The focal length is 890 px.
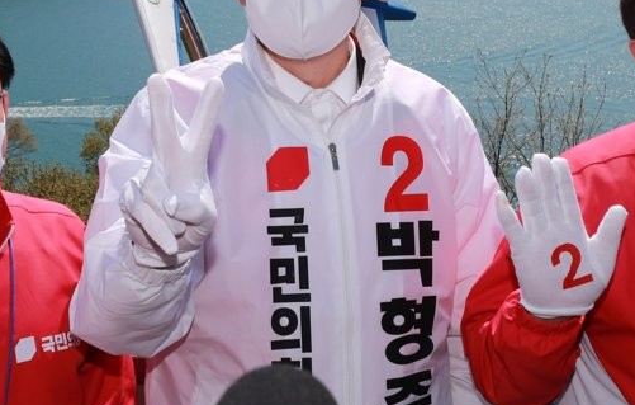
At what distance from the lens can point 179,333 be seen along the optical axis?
2405 mm

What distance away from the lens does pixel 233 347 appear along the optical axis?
2520 mm

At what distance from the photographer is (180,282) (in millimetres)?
2176

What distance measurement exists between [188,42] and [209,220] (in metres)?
28.3

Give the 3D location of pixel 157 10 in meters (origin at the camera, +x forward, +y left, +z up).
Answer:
(27.36, 5.02, 6.01)

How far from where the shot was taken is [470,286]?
2.67 meters

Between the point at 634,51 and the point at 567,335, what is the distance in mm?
958

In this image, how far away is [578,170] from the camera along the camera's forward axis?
2630mm

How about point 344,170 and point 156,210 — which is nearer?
point 156,210

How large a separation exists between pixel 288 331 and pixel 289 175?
0.43 meters

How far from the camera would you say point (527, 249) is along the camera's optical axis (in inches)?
87.0

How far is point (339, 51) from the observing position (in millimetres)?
2744

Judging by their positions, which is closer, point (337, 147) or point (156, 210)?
point (156, 210)

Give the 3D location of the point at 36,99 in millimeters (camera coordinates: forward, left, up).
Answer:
(52576, 17052, 6190)

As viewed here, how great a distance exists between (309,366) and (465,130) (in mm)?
844

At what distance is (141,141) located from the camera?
2400 mm

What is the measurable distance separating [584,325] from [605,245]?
1.51ft

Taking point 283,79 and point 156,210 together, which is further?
point 283,79

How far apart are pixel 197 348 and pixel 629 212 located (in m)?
1.27

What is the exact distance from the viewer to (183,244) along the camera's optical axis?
208 centimetres

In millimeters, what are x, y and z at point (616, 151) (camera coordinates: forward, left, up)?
(2647, -856, 150)
